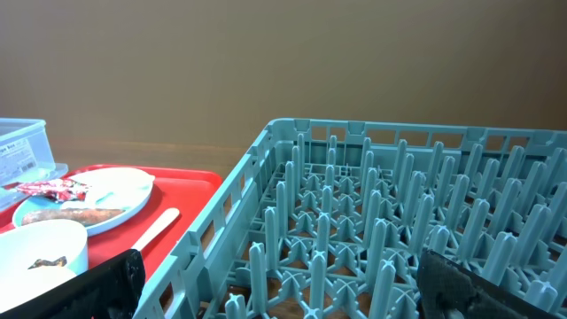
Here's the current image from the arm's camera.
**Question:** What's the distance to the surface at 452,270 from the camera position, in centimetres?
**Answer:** 8cm

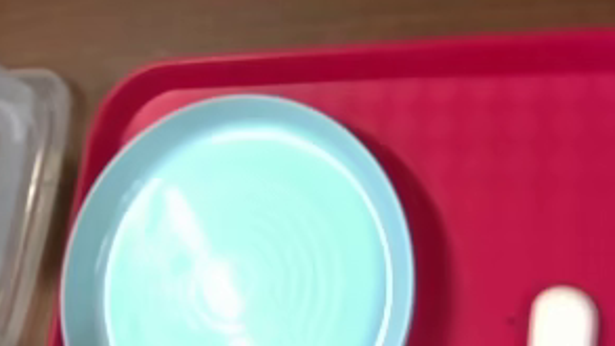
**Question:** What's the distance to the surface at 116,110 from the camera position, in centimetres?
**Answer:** 38cm

